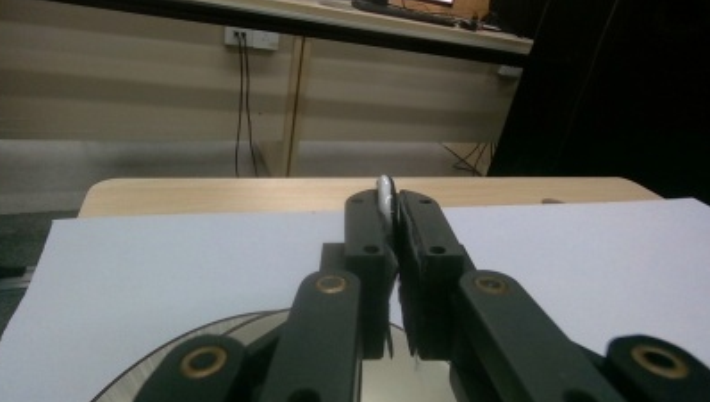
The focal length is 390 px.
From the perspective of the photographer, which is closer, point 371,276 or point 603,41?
point 371,276

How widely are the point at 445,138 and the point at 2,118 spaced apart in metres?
1.566

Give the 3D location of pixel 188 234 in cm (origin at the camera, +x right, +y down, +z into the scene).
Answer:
(-13.0, 2.6, 30.0)

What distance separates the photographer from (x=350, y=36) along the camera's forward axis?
100.3 centimetres

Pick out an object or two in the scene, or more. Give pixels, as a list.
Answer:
- thin white spoon handle (384, 186)

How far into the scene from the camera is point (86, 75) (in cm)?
110.0

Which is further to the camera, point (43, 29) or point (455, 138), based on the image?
point (455, 138)

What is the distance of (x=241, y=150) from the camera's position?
158.0 centimetres

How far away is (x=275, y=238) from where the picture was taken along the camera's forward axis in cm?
31.7

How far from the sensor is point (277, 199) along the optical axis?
0.405m

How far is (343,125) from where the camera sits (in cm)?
154.2

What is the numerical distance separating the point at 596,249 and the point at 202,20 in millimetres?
866

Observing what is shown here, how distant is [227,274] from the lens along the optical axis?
0.273 metres

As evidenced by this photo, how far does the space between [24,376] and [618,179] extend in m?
0.782

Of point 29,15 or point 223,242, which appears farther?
point 29,15

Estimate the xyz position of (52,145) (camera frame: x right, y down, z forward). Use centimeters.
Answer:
(-119.3, -21.8, 150.3)

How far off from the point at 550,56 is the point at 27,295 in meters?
1.446

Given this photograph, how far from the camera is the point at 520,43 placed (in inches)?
49.96
